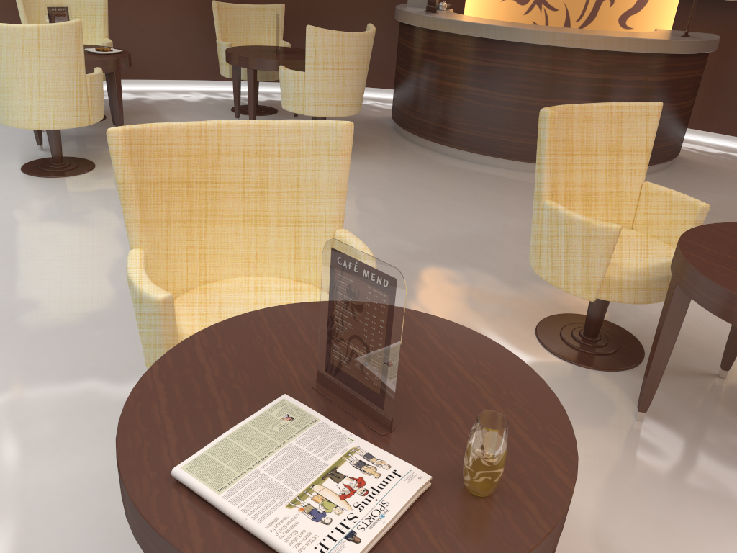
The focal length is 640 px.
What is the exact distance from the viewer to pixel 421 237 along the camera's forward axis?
12.6 ft

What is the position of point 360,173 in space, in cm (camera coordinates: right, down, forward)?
(-6, -80, 492)

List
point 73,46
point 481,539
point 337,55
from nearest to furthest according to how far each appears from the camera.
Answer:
point 481,539
point 73,46
point 337,55

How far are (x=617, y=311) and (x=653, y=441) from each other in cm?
100

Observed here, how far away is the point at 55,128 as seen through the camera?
4113mm

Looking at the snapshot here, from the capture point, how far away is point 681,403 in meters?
2.52

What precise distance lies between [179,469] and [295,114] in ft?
18.3

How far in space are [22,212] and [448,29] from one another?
134 inches

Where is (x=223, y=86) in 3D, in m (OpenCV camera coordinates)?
(-1.71, -2.24, 7.51)

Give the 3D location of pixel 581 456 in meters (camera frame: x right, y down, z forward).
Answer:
(0.73, 0.62, 2.19)

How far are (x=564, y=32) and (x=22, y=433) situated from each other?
4.33 meters

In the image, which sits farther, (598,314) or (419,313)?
(598,314)

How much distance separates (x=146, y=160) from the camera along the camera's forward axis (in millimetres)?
1854

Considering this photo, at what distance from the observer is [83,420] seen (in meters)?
2.18

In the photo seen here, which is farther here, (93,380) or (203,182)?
(93,380)

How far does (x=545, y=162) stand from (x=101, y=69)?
10.8 feet

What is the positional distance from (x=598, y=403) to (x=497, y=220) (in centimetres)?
193

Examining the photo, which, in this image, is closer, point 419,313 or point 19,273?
point 419,313

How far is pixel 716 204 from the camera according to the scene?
4.85 meters

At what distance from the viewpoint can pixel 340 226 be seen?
2106 mm

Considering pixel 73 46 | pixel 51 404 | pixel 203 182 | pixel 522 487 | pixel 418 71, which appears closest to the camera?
pixel 522 487

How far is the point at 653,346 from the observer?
228 cm

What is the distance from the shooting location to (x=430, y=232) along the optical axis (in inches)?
155
